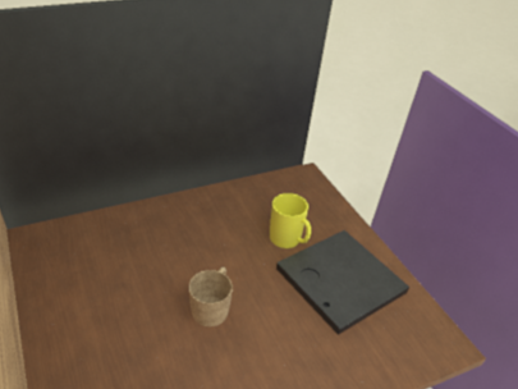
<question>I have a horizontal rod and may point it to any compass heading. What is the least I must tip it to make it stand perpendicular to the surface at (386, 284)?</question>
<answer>Approx. 90°</answer>
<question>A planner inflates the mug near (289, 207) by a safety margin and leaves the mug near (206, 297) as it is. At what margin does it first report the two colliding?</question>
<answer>Approx. 18cm</answer>
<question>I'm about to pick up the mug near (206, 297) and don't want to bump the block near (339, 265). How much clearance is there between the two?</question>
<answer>Approx. 13cm</answer>
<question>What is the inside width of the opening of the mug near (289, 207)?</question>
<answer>Approx. 8cm</answer>
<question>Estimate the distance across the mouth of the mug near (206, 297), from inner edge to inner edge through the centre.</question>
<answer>Approx. 9cm</answer>
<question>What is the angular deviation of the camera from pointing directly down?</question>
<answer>Approx. 51°</answer>
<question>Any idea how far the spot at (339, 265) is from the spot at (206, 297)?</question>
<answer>Approx. 32cm</answer>
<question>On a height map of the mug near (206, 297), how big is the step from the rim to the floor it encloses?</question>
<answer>Approx. 8cm</answer>
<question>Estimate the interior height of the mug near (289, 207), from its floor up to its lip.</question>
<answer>Approx. 10cm</answer>
